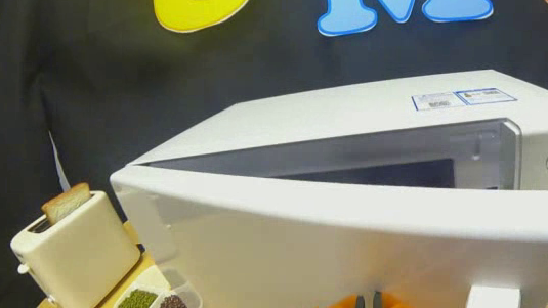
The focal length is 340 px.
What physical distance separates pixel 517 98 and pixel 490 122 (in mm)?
68

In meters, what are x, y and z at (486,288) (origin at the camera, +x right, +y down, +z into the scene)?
(0.079, 0.061, 0.102)

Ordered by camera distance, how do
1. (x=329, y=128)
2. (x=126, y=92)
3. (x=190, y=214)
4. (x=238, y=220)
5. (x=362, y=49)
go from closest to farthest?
(x=238, y=220) < (x=190, y=214) < (x=329, y=128) < (x=362, y=49) < (x=126, y=92)

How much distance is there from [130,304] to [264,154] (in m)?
0.40

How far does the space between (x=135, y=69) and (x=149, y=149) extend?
222 mm

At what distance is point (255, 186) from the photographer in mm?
174

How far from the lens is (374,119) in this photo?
0.741ft

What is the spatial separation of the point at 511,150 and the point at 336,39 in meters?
0.51

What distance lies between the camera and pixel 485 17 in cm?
49.4

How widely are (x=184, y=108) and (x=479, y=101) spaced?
639 mm

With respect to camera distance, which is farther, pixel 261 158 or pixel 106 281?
pixel 106 281

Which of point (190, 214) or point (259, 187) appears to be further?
point (190, 214)

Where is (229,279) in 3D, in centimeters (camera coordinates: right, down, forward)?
(-3.5, 9.5, 21.3)

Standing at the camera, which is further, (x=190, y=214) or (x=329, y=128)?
(x=329, y=128)

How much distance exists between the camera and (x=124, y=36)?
2.389 feet

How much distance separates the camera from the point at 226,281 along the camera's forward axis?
21.8 centimetres

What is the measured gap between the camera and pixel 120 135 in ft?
2.62

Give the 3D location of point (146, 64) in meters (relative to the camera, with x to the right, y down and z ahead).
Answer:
(-0.314, -0.234, 0.733)

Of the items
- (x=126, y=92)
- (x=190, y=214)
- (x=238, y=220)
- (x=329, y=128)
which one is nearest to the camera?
(x=238, y=220)

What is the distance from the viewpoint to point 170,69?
0.72 meters

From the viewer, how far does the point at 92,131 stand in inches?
32.12

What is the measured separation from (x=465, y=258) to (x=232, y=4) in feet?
2.29

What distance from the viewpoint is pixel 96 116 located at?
800 millimetres
